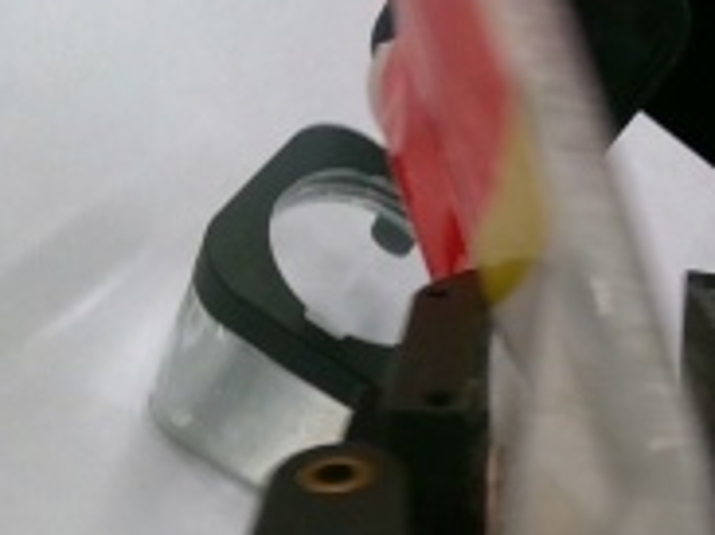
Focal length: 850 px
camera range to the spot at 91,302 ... 28 cm
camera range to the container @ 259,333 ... 21 cm
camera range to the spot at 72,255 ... 29 cm
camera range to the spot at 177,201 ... 32 cm
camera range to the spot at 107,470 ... 25 cm
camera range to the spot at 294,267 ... 32 cm
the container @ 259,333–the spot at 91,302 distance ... 10 cm
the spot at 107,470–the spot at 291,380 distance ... 7 cm
